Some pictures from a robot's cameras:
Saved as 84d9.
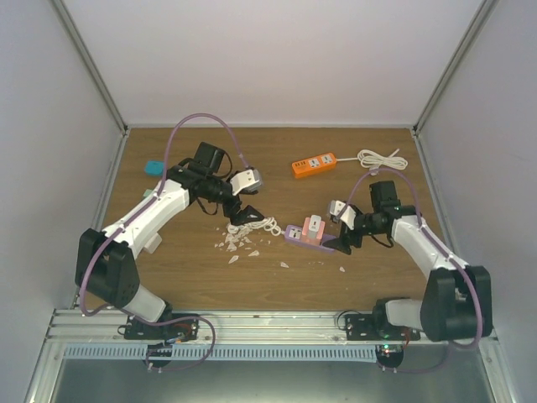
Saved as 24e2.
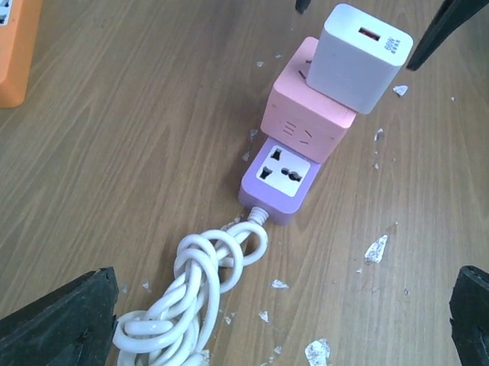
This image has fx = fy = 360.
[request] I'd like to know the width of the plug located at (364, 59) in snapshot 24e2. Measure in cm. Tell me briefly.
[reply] Edge to edge, the plug located at (364, 59) in snapshot 24e2 spans 4.8 cm.
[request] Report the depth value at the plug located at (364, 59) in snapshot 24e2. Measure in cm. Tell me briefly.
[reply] The camera sees the plug located at (364, 59) in snapshot 24e2 at a depth of 20.2 cm.
